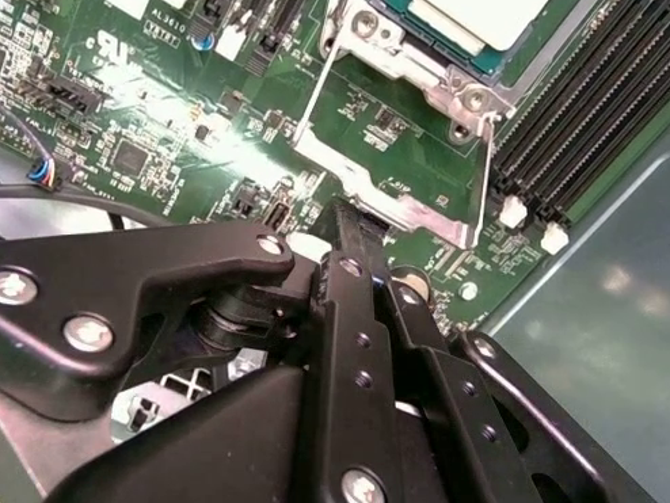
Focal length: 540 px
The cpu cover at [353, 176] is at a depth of 20.4 cm.
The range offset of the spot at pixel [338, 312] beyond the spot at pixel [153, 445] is 3.8 cm.
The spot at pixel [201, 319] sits 10.7 cm from the camera.
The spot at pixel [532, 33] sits 18.3 cm from the camera.
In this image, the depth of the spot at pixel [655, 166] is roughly 20.0 cm.
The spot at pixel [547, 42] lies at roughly 18.5 cm from the camera.
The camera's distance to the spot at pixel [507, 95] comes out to 19.2 cm.
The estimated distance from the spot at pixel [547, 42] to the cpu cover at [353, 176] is 7.9 cm.
